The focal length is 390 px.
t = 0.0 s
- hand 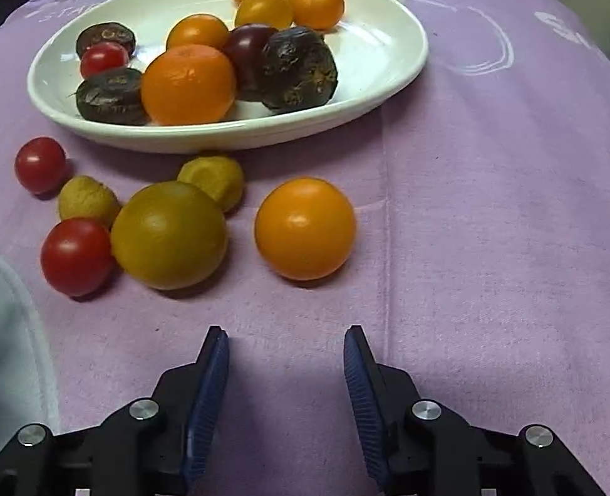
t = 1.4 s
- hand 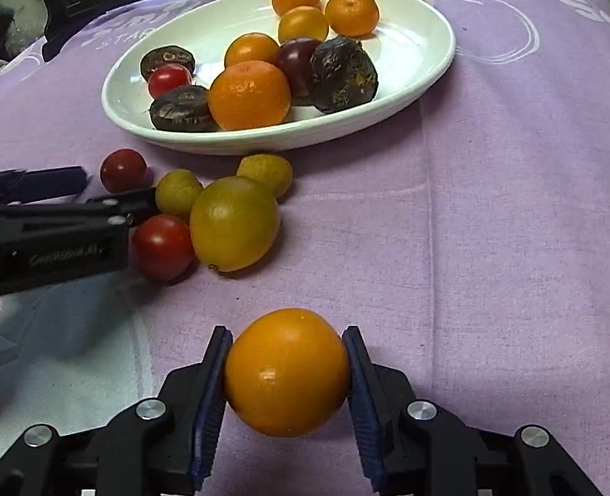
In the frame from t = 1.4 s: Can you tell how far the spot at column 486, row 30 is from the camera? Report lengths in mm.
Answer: 260 millimeters
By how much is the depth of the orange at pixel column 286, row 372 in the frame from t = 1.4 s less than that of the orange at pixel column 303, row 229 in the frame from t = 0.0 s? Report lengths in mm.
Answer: 32 millimeters
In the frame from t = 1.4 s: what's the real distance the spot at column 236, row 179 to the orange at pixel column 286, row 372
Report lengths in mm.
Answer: 94 millimeters
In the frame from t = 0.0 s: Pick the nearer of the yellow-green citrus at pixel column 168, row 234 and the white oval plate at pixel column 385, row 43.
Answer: The yellow-green citrus
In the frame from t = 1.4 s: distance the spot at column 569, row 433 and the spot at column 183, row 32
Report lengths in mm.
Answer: 390 millimeters
